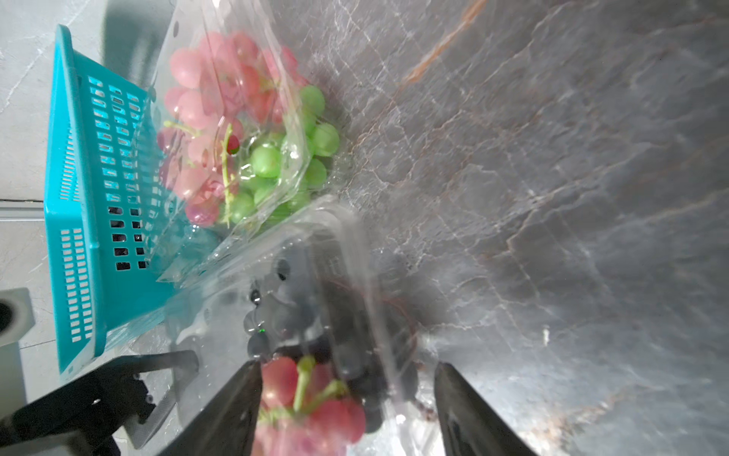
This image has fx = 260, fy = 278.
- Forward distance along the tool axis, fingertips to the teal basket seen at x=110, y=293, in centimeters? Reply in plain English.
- About 7.6 cm, forward only.
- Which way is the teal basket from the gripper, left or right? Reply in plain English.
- For the teal basket, it's left.
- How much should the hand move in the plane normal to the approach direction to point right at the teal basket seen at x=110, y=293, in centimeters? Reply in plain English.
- Go 16.8 cm left and 2.9 cm down.
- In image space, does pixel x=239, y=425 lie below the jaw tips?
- Yes.
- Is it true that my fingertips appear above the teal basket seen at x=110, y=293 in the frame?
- No.
